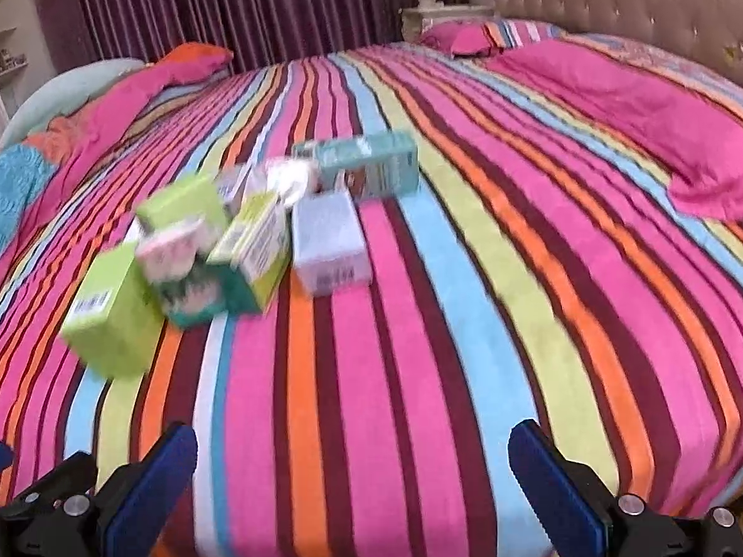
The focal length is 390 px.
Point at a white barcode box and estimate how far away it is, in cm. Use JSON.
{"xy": [328, 239], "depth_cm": 25.1}
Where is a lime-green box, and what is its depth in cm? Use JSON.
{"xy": [112, 327], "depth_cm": 20.3}
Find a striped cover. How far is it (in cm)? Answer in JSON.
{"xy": [544, 285], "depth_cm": 23.3}
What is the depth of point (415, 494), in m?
0.17
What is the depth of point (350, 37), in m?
2.24
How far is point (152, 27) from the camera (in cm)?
194.9
